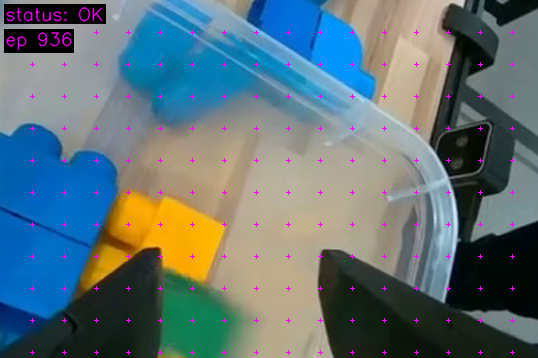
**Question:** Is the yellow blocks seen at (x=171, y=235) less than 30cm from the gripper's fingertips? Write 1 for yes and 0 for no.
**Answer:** 1

